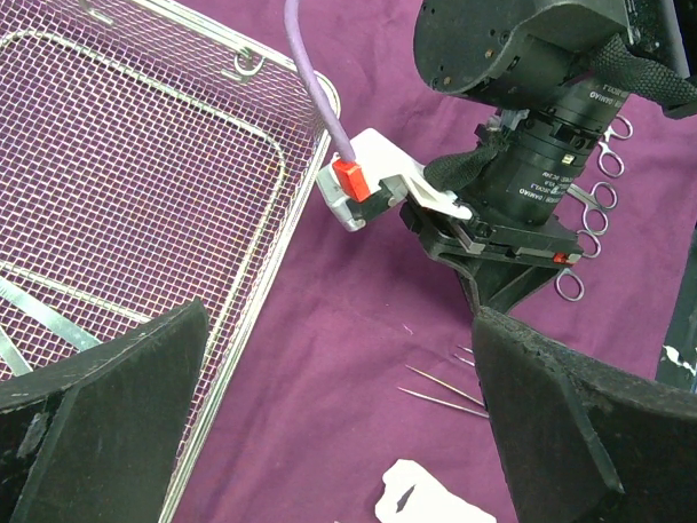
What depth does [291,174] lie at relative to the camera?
33.8 cm

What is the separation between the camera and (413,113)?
1.219 ft

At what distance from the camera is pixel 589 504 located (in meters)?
0.079

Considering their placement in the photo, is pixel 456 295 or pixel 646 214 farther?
pixel 646 214

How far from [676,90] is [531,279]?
141 mm

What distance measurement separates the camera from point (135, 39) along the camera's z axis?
0.306 meters

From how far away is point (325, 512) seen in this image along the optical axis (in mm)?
305

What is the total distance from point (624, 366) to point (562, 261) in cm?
18.0

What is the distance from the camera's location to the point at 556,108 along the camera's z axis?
0.222 meters

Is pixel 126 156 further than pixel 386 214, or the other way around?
pixel 386 214

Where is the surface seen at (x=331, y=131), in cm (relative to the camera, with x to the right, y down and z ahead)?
(-0.8, -6.0, 20.8)

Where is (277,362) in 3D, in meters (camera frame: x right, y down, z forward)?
(-0.049, 0.070, 0.312)

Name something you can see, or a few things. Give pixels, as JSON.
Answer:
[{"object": "wire-mesh tray", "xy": [120, 166]}]

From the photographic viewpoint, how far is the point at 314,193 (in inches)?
13.19

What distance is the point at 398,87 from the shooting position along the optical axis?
37.1cm

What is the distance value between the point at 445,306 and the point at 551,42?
0.694ft

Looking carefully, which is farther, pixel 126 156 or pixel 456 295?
pixel 456 295

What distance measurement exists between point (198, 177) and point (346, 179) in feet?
0.485
